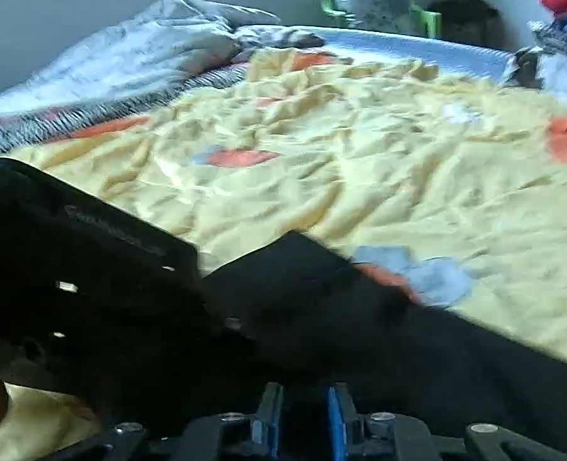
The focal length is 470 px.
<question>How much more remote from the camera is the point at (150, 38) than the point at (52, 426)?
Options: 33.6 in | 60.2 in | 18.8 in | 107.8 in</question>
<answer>33.6 in</answer>
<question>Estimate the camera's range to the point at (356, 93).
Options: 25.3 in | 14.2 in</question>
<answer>25.3 in</answer>
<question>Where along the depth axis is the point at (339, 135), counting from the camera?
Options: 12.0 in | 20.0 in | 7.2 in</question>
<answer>20.0 in</answer>
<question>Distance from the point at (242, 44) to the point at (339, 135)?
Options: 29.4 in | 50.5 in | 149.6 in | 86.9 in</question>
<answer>29.4 in</answer>
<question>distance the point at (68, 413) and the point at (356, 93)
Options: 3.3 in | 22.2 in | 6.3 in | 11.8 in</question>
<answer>22.2 in</answer>
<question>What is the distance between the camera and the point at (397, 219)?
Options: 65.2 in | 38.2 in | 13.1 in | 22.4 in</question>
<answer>13.1 in</answer>
